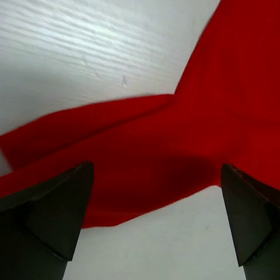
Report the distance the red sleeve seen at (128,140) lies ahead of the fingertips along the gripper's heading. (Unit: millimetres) Roughly 37 millimetres ahead of the tips.
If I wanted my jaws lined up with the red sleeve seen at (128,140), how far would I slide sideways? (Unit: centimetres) About 2.4 centimetres to the left.
